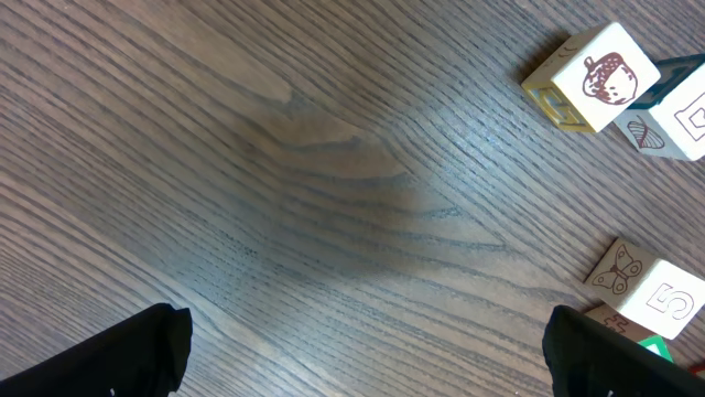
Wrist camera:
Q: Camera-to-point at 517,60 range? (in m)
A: 0.167
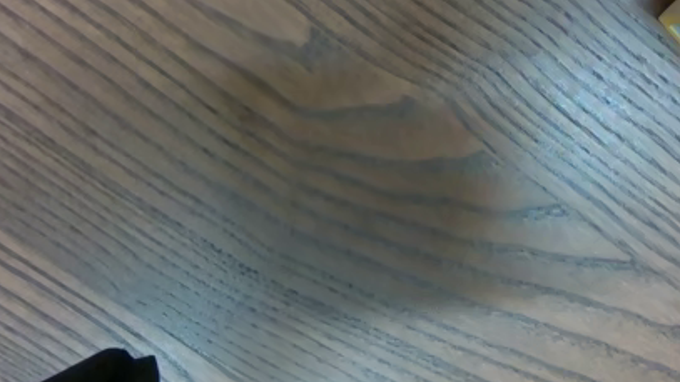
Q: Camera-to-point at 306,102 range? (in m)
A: 0.180
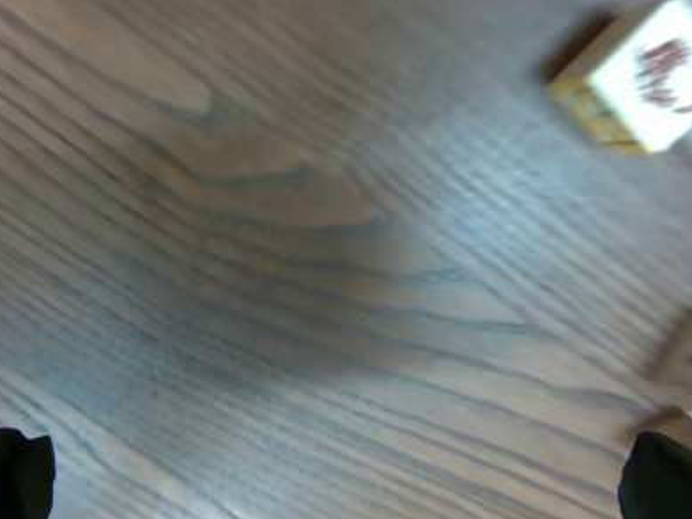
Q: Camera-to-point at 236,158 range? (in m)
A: 0.189
